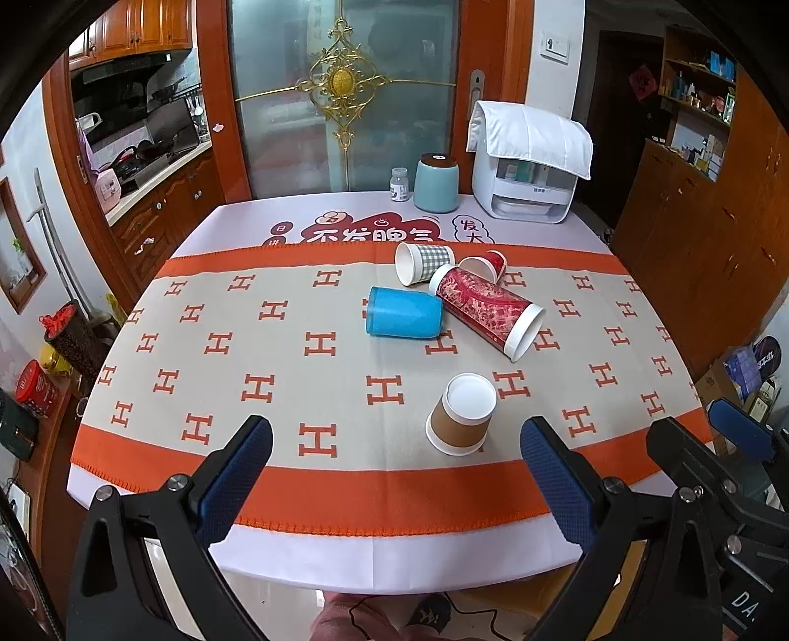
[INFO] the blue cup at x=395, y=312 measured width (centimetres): 6.9
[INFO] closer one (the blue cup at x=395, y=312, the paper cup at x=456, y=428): paper cup
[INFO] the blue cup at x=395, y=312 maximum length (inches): 4.2
